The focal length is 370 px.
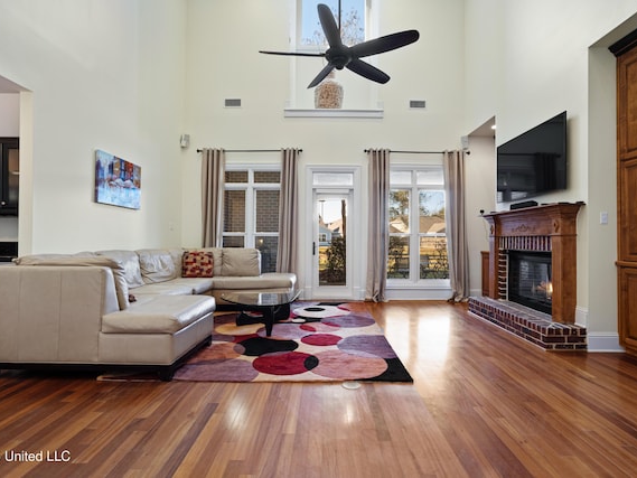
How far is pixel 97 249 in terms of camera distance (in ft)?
14.1

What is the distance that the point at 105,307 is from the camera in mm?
2745

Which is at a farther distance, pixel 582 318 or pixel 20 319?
pixel 582 318

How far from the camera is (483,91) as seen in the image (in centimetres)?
569

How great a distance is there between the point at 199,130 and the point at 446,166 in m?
4.37

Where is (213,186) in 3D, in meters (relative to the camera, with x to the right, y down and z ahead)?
(-1.81, -0.91, 6.47)

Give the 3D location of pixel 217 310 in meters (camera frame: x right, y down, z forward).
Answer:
(-1.43, 1.02, 5.33)

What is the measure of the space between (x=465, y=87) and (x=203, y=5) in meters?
4.90

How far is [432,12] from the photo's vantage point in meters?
6.55

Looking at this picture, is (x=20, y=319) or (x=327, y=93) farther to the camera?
(x=327, y=93)

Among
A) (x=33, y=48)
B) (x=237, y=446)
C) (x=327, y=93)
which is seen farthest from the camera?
(x=327, y=93)

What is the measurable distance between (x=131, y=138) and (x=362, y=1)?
16.0 feet

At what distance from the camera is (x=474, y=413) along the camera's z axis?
2162mm

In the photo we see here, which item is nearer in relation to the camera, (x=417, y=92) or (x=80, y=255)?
(x=80, y=255)

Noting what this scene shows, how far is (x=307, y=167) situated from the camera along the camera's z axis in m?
6.50

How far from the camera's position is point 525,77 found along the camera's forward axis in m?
4.43

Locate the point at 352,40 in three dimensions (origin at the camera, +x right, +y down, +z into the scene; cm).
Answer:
(63, -370, 691)

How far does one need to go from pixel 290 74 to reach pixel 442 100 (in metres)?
2.74

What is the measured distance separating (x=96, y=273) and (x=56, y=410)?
0.90 meters

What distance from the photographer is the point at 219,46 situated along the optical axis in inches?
263

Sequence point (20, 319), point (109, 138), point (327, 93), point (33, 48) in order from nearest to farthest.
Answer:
point (20, 319), point (33, 48), point (109, 138), point (327, 93)

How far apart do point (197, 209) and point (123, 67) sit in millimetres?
2507

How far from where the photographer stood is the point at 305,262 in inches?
255
